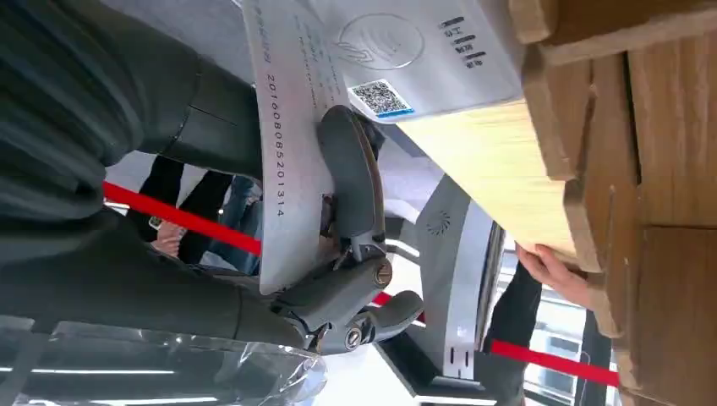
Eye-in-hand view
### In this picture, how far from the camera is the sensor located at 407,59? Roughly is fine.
0.14 metres

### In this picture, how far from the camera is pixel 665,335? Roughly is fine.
0.10 metres

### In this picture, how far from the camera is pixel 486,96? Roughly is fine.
0.14 metres

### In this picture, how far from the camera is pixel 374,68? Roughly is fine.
0.15 metres

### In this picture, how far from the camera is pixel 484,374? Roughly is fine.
1.57 metres

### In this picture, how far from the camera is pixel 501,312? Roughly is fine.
1.60 metres

